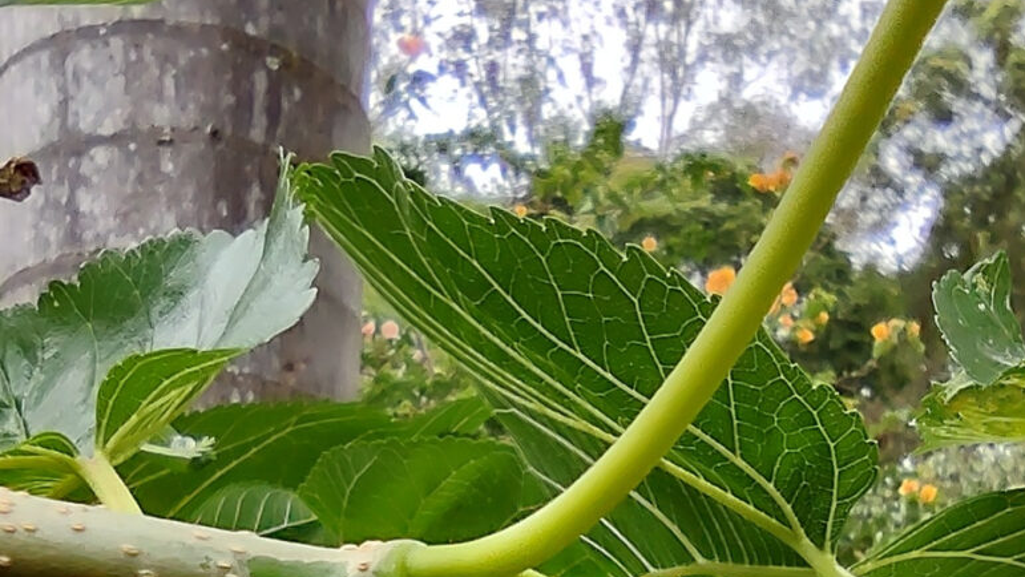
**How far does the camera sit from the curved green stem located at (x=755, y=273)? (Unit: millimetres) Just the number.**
128

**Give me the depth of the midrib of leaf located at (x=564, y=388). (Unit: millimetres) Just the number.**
177

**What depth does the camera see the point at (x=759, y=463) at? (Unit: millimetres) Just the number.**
182

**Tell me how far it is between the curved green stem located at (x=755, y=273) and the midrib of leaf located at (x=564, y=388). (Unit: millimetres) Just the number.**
51

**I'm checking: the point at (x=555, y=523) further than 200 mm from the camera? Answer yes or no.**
No.

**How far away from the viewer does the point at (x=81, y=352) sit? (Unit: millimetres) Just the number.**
170

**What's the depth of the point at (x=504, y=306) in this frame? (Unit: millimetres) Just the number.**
171

